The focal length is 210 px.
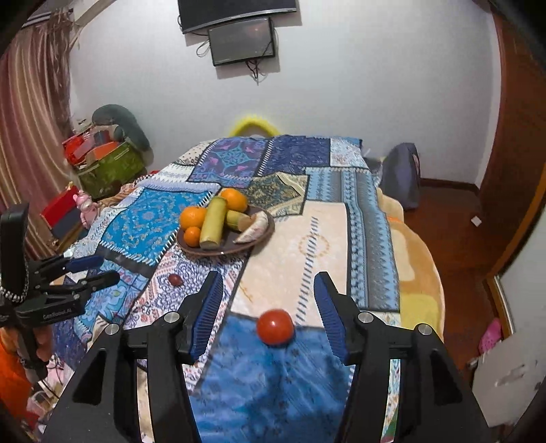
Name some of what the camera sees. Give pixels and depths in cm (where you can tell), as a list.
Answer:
- door (519, 143)
- red tomato (275, 327): 22.9 cm
- grey bag (401, 177): 115.2 cm
- brown plate (263, 235): 36.3 cm

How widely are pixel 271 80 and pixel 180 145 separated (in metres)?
0.84

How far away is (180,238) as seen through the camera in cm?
38.6

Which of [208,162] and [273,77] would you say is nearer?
[208,162]

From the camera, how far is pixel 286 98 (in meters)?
1.18

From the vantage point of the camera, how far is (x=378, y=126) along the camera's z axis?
1.19 meters

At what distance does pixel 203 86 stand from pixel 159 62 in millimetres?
426

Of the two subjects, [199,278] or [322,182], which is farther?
[322,182]

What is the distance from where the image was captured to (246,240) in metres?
0.35

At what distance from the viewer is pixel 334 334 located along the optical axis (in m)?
0.08

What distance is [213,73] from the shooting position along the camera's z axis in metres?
1.09

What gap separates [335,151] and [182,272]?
51.9 centimetres

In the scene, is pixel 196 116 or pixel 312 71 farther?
pixel 196 116

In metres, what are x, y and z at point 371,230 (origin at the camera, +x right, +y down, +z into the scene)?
(0.194, 0.008, 0.358)

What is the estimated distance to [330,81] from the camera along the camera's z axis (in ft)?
3.45

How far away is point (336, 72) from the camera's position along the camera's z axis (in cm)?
99.7

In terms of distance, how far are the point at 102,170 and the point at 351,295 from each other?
165.1 cm

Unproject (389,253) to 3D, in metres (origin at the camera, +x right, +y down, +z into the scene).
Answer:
(0.215, 0.047, 0.322)
